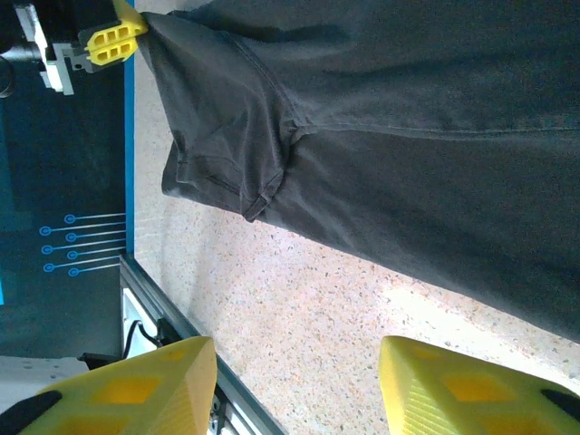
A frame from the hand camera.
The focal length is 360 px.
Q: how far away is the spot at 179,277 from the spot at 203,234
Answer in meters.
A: Just about 0.111 meters.
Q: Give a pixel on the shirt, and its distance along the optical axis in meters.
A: 408,136, 0.221 meters
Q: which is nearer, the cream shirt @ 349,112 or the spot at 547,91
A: The camera can't see the cream shirt from here.
